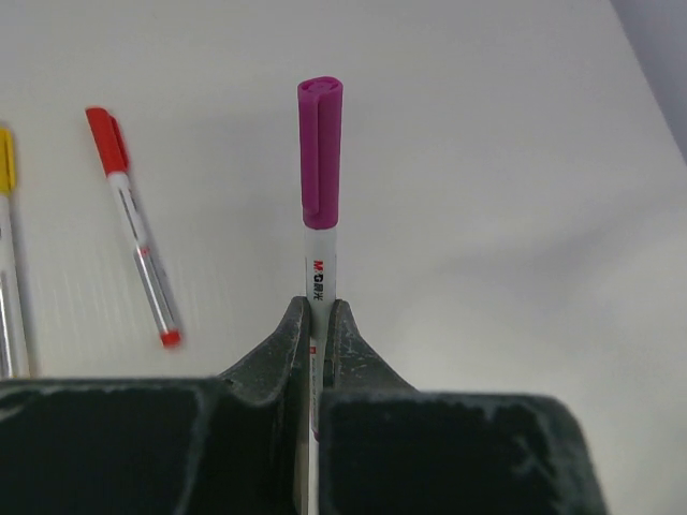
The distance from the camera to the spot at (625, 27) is 54.9 cm.
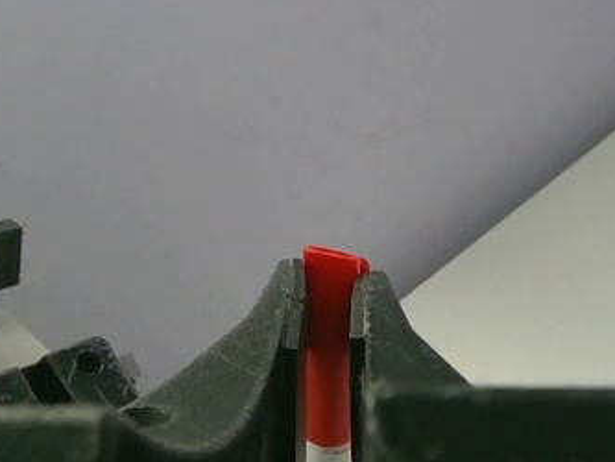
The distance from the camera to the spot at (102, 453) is 4.1 cm.
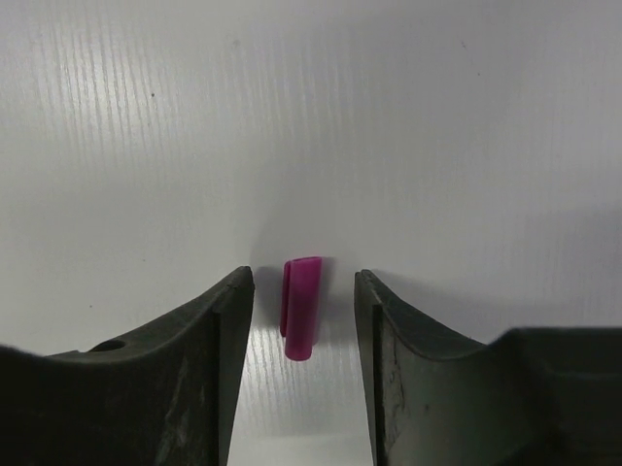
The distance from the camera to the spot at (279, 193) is 14.8 cm.
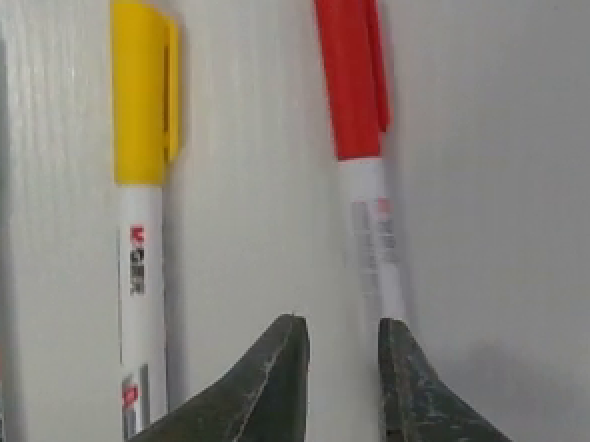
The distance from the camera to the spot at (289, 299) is 18.4 cm.
